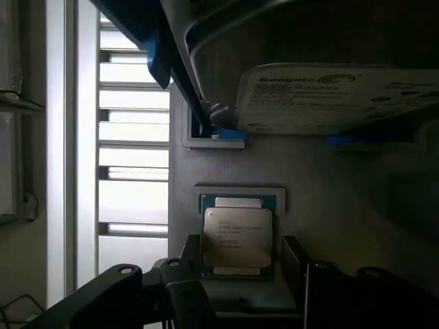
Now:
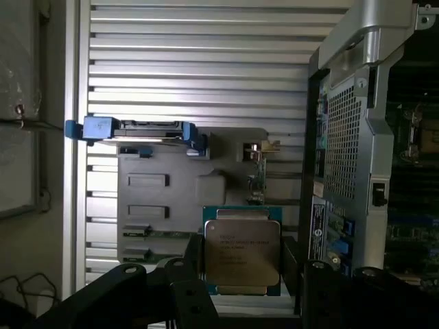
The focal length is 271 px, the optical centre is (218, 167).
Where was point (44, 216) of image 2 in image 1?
[30, 226]
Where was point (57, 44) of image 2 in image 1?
[43, 12]
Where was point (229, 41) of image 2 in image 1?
out of view
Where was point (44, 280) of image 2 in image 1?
[31, 303]
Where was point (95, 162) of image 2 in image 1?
[115, 159]
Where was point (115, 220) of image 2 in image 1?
hidden
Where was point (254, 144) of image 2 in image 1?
out of view
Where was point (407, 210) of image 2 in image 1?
out of view
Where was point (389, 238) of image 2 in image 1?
out of view
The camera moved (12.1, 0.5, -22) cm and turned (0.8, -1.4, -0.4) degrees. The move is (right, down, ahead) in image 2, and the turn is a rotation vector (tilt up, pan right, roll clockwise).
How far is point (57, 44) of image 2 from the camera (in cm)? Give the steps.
Match in image 1: (43, 12)
Lens distortion: small
Corrected for the turn = (43, 12) rotated by (-0.8, 1.4, 0.4) degrees = (55, 18)
Parallax in y = 18 - 44 = -26 px
Pixels from centre = 18 - 167 = -149 px
Depth = (focal length * move down - pixels from centre * move ahead) / parallax = (271 * 0.5 - (-149) * (-22)) / (-26) = (135.5 - 3278) / (-26) = -3142.5 / (-26) = 120.9 cm
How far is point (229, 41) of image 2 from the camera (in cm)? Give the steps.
Match in image 1: out of view, so can't triangulate
Estimated depth ~ 39.2 cm
